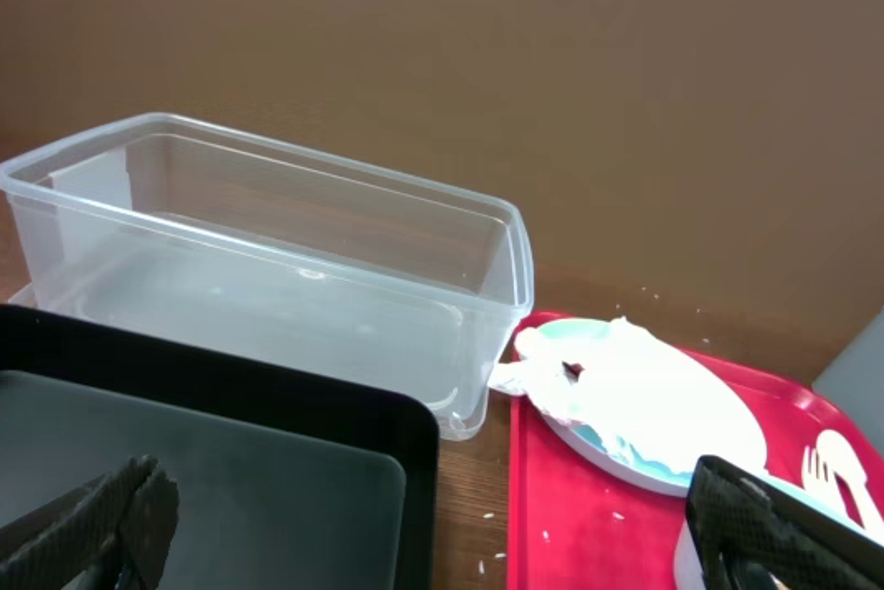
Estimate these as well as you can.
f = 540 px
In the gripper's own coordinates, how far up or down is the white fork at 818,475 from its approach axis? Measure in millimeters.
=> down 221
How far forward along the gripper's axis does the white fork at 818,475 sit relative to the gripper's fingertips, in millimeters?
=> 224
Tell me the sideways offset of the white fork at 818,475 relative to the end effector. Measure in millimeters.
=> right 286
